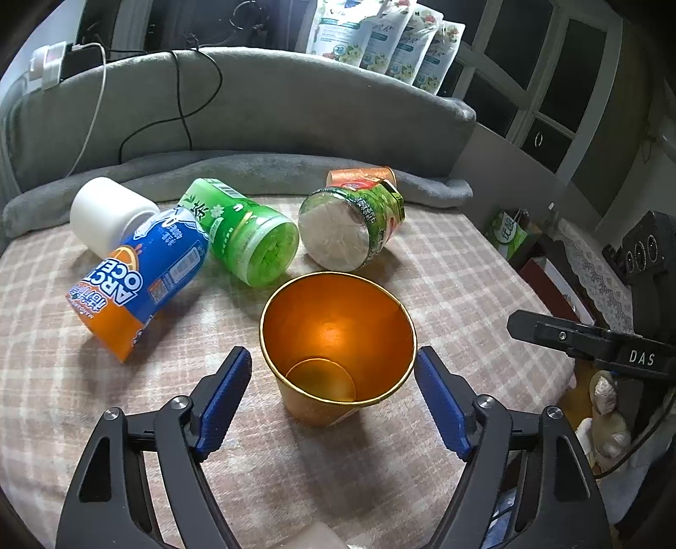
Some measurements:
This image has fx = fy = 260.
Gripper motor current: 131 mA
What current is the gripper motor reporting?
The gripper motor is reporting 131 mA.

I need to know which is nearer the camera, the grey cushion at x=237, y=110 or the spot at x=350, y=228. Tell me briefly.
The spot at x=350, y=228 is the nearer one.

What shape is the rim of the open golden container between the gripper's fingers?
Round, like a circle

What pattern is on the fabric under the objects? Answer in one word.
Checked

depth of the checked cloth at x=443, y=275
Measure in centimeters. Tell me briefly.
Roughly 30.8 centimetres.

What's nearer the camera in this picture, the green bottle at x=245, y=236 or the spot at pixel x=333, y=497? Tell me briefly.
The spot at pixel x=333, y=497 is closer.

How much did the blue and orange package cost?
Can't tell from the photo.

